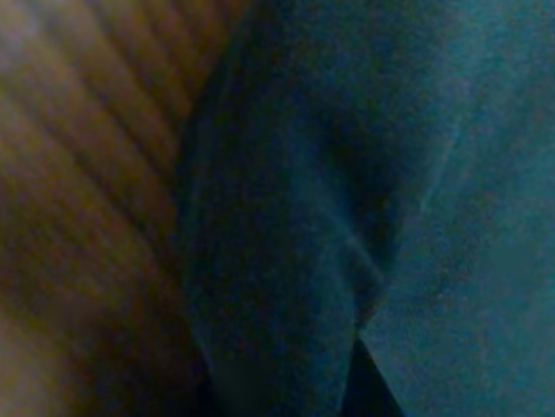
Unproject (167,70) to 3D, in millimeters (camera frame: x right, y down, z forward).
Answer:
(-18, -22, 90)

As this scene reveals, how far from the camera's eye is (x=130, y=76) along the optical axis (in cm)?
8.6

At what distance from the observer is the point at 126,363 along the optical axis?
0.103m

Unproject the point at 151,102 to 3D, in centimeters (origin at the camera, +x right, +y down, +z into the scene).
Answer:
(-2.0, -1.7, 8.9)

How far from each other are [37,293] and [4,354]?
1.0cm

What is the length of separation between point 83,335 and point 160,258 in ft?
0.058

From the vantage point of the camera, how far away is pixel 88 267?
92 millimetres

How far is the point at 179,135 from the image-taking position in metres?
0.095

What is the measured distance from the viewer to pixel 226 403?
7.2 centimetres

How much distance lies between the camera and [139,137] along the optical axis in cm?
9.0

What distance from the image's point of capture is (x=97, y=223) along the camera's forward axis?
0.090m

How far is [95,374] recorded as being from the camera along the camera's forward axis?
9.9 centimetres

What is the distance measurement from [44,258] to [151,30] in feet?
0.125

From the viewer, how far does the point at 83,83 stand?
8.1 cm

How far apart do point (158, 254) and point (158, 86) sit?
0.096 ft

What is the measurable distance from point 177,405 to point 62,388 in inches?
1.04

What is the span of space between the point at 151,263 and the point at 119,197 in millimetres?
14

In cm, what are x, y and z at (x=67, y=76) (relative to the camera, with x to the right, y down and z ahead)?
(-3.0, -1.9, 7.9)
